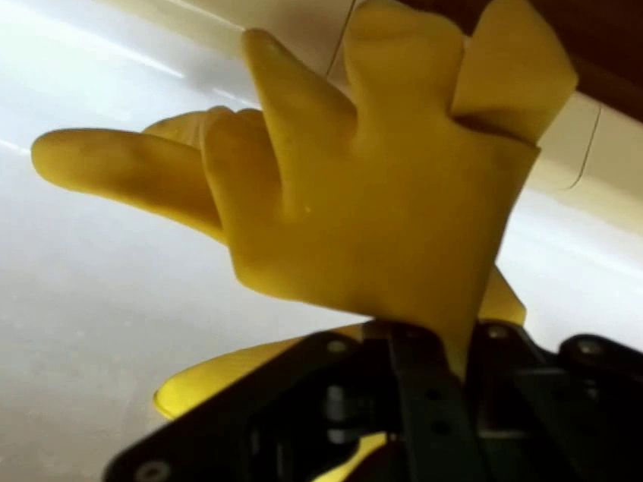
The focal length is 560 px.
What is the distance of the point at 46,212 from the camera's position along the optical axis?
1.344 ft

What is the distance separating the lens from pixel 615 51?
1.428 m

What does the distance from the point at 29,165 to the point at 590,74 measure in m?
1.392

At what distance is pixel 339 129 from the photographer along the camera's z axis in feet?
0.492

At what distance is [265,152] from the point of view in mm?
157

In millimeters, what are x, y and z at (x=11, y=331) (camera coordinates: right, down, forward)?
(-228, 67, 409)

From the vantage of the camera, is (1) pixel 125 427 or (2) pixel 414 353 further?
(1) pixel 125 427

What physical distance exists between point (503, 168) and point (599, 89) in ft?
4.867

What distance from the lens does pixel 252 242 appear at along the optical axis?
0.495 feet

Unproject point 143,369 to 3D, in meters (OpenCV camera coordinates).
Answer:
(-0.140, 0.101, 0.434)

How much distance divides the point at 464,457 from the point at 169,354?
0.389 metres

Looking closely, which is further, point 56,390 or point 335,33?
point 56,390

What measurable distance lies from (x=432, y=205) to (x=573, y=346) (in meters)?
0.046

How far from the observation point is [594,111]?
318 mm

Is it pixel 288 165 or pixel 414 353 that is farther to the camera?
pixel 288 165

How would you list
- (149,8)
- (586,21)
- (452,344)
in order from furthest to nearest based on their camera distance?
(586,21) → (149,8) → (452,344)

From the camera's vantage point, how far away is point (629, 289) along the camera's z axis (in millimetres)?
397

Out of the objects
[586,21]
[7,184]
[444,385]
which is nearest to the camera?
[444,385]

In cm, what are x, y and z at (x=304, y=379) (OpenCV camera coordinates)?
(-0.3, 2.7, 10.8)

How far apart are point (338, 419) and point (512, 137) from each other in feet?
0.275

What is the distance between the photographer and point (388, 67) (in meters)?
0.152

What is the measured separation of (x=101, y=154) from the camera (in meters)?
0.172

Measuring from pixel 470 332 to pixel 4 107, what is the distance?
1.225ft
